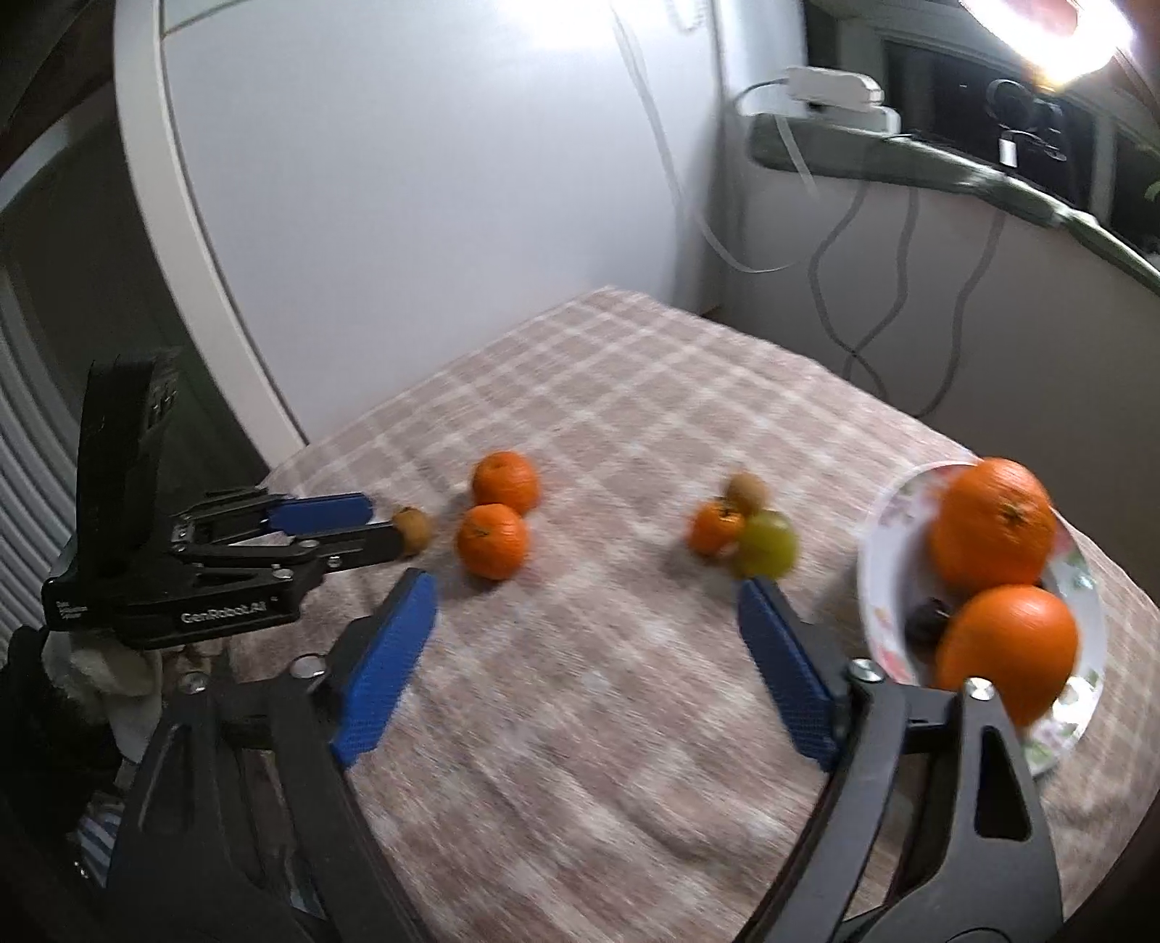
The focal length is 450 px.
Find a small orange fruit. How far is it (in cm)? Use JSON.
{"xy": [493, 535], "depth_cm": 21.0}
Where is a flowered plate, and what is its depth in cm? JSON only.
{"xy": [896, 577], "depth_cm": 17.2}
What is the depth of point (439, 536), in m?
0.249
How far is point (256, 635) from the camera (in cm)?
20.4
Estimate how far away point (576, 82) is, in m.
0.338
